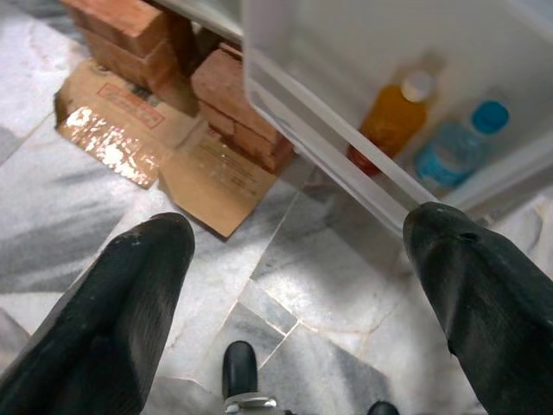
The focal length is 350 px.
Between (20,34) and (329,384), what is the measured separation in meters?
1.15

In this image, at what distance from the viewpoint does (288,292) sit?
738 millimetres

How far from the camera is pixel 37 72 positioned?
2.940 ft

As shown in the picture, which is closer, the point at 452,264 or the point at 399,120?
the point at 452,264

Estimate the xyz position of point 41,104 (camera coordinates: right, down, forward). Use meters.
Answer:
(-0.580, -0.252, 0.865)

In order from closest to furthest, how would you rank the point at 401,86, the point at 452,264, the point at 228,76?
the point at 452,264
the point at 401,86
the point at 228,76

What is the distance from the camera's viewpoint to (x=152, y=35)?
74.6 centimetres

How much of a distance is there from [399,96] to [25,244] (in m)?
0.79

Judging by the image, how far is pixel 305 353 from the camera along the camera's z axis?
70.4 centimetres

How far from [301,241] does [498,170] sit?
467mm

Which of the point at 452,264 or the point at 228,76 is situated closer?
the point at 452,264

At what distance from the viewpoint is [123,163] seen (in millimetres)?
815

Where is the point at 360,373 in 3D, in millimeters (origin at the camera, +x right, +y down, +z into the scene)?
(165, 331, 700)

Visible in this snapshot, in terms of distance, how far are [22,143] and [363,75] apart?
807 millimetres

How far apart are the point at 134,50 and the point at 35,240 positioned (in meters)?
0.46

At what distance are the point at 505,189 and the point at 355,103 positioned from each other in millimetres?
214

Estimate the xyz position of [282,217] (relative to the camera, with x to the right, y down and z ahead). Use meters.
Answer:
(0.009, 0.024, 0.790)

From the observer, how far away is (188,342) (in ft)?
2.29

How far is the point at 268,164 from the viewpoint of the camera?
2.628 feet

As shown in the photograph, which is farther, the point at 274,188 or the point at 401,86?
the point at 274,188

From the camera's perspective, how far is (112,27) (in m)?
0.72

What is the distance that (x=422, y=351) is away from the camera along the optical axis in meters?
0.72

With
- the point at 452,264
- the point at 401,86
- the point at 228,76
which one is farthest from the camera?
the point at 228,76
